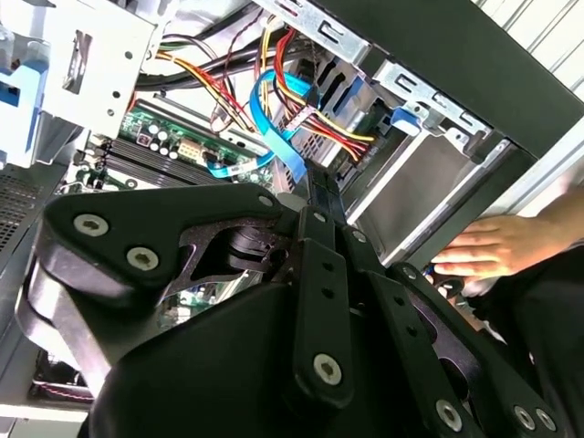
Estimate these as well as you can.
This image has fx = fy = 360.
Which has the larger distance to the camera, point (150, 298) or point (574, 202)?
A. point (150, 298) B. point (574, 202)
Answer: B
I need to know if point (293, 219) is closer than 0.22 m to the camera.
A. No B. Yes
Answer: B
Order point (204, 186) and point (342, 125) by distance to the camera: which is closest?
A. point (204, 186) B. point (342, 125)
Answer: A
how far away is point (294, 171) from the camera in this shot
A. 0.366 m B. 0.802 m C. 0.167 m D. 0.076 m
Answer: C
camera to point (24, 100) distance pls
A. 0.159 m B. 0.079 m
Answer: A
